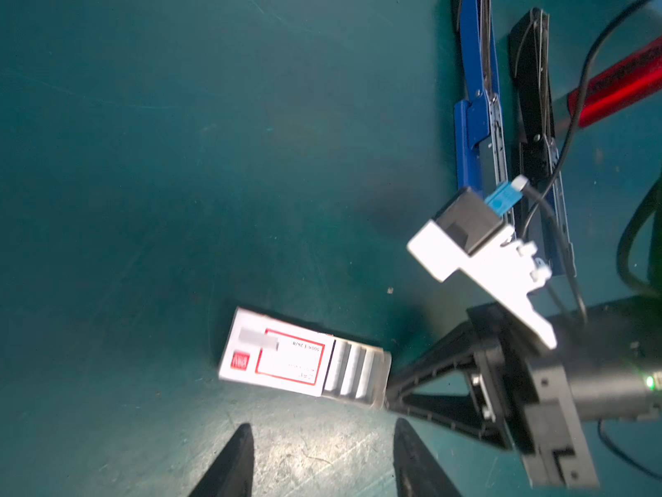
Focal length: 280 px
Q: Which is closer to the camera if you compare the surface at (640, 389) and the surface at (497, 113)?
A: The surface at (640, 389) is closest.
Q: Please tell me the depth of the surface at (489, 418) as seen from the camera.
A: Looks like 15.9 centimetres.
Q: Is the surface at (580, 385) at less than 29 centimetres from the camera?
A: Yes.
